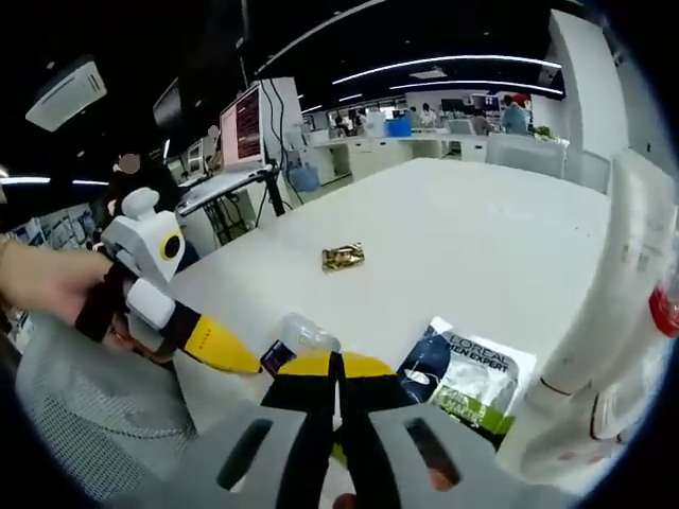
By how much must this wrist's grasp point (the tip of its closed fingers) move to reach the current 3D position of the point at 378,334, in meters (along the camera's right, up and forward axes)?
(0.028, -0.024, 0.079)

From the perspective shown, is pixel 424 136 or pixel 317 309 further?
pixel 424 136

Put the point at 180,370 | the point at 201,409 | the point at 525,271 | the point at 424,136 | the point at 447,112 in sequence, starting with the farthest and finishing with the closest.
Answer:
the point at 447,112 > the point at 424,136 > the point at 525,271 > the point at 180,370 > the point at 201,409

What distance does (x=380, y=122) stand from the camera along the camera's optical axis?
2.487 m

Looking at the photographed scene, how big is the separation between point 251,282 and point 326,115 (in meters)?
5.609

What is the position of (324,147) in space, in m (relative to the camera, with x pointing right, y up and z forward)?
(-0.223, 1.735, 3.371)

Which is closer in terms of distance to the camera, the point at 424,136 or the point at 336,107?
the point at 424,136

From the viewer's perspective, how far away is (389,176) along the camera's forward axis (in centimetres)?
72.5

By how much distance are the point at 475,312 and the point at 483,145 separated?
6.853ft

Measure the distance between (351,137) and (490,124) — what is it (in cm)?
256.0

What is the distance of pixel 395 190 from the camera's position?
0.582m

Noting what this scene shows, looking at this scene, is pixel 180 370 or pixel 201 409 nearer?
pixel 201 409

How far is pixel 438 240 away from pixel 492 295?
140 mm

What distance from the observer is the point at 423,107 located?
167.70 inches

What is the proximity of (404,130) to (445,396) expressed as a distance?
9.405 ft

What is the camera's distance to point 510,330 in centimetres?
16.2

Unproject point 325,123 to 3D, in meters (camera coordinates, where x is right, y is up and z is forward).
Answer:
(-0.307, 3.187, 4.802)

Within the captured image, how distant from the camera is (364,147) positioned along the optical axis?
2.621m

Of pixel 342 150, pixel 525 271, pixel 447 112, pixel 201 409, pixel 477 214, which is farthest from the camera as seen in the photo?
pixel 447 112

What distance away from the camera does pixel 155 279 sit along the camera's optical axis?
0.152 metres

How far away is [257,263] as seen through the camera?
380 millimetres

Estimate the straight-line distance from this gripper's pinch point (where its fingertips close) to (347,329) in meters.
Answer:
0.096

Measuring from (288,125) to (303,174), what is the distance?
46.94 inches

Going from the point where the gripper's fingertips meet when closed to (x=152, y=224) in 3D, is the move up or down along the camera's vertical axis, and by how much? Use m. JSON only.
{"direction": "up", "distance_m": 0.079}

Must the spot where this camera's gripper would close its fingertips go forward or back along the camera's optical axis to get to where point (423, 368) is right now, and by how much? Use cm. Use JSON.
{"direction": "forward", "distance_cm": 3.2}

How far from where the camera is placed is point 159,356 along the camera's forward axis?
10.2 cm

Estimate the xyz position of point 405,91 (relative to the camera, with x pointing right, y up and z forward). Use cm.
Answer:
(168.9, 402.8, 428.9)
